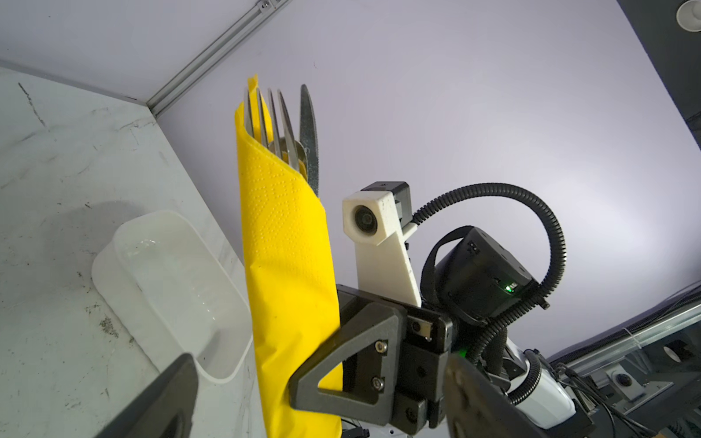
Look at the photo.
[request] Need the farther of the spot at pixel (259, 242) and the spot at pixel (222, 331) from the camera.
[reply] My answer is the spot at pixel (222, 331).
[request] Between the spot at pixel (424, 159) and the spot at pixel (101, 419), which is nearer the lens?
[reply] It's the spot at pixel (101, 419).
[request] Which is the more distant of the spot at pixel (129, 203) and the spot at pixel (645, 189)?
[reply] The spot at pixel (645, 189) is farther.
